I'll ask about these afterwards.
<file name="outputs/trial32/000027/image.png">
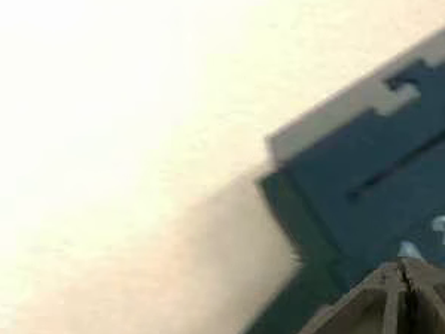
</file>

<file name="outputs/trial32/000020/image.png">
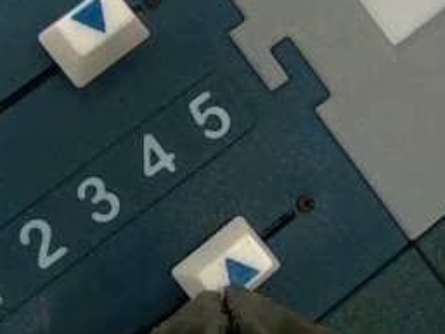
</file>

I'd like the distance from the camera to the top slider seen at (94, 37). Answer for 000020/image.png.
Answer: 14.6 cm
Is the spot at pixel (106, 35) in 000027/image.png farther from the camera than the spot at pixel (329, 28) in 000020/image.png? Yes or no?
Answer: Yes
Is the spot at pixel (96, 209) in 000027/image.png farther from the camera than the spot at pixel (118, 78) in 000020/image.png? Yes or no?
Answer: Yes
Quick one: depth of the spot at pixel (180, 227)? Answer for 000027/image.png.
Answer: 22.4 cm
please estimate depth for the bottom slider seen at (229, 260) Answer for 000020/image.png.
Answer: 15.6 cm
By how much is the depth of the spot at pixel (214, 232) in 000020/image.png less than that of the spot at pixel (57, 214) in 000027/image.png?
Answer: 7.1 cm
